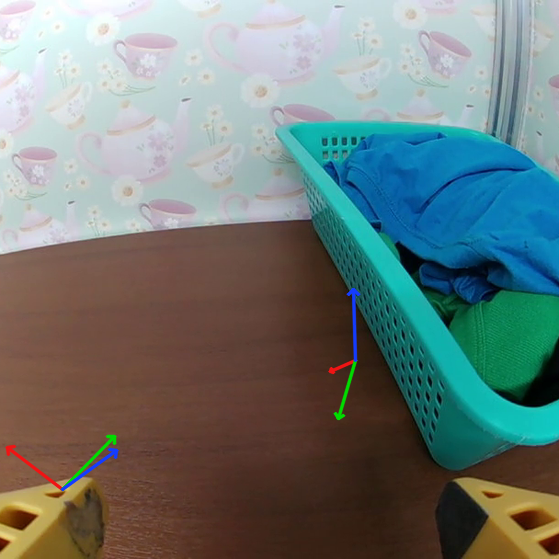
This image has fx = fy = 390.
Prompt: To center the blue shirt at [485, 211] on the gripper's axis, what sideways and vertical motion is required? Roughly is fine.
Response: right 0.13 m / up 0.04 m

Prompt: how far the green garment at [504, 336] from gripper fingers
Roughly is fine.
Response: 0.15 m

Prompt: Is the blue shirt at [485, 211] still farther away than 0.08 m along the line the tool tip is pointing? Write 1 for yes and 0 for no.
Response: 1

